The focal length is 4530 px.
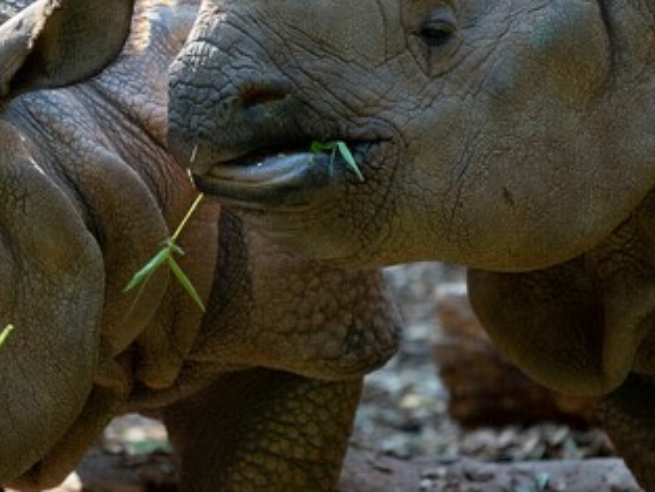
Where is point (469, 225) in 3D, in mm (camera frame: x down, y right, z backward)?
(-42, 284, -9039)

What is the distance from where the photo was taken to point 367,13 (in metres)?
8.71

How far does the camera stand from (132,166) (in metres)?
9.88

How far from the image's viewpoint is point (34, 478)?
10.4m

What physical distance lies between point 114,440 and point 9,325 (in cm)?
634

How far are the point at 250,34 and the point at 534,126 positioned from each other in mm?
766

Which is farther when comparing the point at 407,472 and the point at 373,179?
the point at 407,472

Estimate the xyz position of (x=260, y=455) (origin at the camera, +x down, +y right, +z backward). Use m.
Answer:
(0.49, -0.16, -10.70)

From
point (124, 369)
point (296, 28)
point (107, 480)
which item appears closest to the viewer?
point (296, 28)

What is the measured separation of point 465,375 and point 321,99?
663 cm

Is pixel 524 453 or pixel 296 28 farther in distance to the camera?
pixel 524 453

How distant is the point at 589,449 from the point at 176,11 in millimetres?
5103

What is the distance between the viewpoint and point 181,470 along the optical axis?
11.5 metres

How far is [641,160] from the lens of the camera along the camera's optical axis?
9.29 metres

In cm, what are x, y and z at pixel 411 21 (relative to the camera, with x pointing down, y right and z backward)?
(-44, 16, -881)

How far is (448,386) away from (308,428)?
4628 millimetres

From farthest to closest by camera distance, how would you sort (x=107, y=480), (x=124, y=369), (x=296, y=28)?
1. (x=107, y=480)
2. (x=124, y=369)
3. (x=296, y=28)

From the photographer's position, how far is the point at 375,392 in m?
16.9

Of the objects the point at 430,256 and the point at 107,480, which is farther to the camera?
the point at 107,480

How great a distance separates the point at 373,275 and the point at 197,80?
224 centimetres

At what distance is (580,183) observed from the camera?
920 cm

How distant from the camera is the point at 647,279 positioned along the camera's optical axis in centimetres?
999

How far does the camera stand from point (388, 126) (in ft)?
28.8
